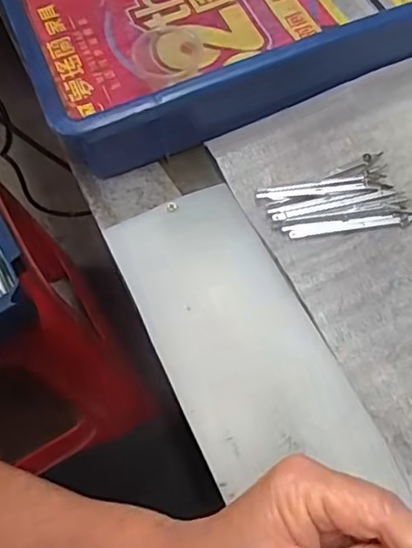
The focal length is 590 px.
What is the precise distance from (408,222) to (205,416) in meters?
0.191

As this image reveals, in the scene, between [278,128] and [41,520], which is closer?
[41,520]

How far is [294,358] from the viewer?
0.363m

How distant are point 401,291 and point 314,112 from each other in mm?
156

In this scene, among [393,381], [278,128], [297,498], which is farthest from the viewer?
[278,128]

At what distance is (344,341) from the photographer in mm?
365

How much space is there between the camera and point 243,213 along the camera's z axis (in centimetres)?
41.6

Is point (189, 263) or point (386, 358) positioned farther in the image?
point (189, 263)

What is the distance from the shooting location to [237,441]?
345 mm

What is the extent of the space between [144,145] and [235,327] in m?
0.143

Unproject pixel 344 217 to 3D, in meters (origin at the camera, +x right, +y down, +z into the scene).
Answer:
(0.098, -0.040, 0.406)

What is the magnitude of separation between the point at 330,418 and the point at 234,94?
222mm

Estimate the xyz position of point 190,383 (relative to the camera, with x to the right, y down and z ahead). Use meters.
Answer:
(-0.008, 0.063, 0.361)

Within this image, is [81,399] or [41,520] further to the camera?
[81,399]

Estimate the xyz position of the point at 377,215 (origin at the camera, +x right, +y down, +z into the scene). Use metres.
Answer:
(0.121, -0.041, 0.405)

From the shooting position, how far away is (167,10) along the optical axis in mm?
511

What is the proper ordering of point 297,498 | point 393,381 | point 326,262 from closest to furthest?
point 297,498, point 393,381, point 326,262

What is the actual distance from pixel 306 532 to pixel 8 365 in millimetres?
479

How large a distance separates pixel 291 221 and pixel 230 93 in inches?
3.89

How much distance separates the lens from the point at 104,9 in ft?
1.686

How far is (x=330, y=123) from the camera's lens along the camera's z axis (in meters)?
0.441

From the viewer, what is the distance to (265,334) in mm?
374

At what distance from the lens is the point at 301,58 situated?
1.306 feet
